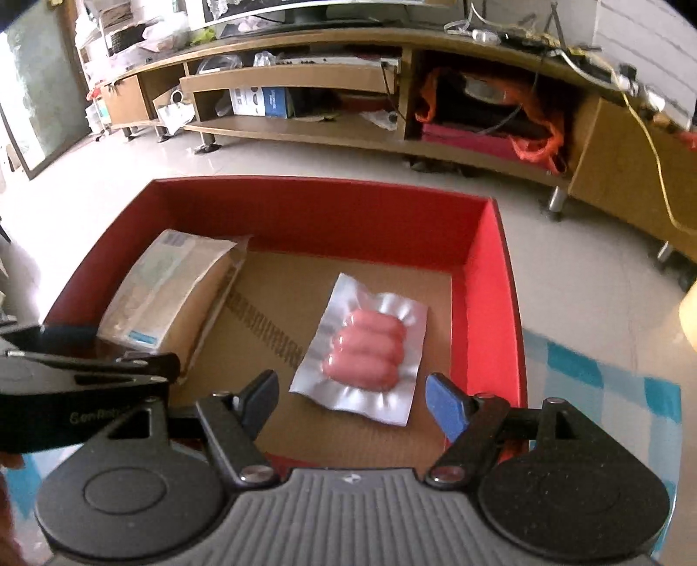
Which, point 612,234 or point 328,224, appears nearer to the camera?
point 328,224

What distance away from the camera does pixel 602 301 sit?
21.43 inches

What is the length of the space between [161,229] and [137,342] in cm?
12.7

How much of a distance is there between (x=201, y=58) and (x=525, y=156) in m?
0.933

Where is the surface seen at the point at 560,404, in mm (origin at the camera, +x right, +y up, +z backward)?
(61, -30, -77)

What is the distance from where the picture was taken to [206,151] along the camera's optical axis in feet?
3.198

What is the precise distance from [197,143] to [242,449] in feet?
4.237

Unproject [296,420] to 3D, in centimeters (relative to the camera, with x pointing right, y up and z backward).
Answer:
(-3.1, -6.5, -17.1)

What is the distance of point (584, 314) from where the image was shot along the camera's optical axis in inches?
20.82

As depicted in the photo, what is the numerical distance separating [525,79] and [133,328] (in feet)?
2.589

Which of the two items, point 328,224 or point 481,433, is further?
point 328,224

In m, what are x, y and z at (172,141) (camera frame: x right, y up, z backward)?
(-0.764, 0.689, -1.110)

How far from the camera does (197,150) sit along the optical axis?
3.202 ft

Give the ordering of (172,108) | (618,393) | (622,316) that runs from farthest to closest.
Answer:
(172,108), (622,316), (618,393)

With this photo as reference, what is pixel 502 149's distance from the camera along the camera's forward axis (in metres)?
0.594

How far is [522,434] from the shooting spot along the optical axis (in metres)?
0.080

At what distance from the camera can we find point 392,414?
0.545 ft

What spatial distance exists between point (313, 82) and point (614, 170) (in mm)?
676

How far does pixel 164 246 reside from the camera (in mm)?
215

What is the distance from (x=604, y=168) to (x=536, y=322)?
359mm

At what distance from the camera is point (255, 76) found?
653 mm

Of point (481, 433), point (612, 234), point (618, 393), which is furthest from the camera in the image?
point (612, 234)

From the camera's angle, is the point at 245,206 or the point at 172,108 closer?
the point at 245,206
